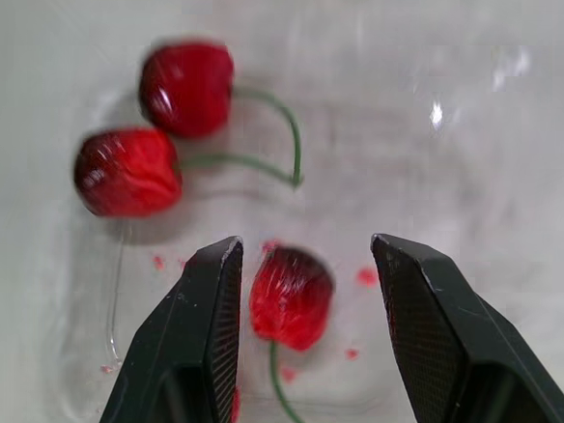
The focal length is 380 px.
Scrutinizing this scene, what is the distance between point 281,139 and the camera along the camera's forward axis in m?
0.132

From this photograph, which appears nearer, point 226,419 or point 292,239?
point 226,419

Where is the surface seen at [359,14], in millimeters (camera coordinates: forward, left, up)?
(135, -27, 70)

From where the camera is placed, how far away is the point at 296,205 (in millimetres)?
130

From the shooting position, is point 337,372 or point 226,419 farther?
point 337,372

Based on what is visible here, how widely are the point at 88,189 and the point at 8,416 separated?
0.082 meters

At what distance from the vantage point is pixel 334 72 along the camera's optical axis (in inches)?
5.17

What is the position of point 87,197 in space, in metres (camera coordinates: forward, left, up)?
(0.116, 0.060, 0.004)

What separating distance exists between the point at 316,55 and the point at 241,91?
0.094 ft

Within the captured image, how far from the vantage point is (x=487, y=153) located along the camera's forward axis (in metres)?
0.129

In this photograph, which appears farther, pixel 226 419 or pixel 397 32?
pixel 397 32

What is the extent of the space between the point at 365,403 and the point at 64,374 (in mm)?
101

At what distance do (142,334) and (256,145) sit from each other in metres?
0.082

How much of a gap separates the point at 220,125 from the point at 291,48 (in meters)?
0.036

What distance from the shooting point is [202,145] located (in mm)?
132

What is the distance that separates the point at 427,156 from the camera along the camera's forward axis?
0.130 meters

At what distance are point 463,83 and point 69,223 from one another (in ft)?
0.474

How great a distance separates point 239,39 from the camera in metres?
0.134

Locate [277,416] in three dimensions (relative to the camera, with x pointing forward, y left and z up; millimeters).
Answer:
(123, 2, -67)

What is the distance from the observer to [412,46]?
0.133 m

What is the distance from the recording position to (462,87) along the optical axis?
0.131 m
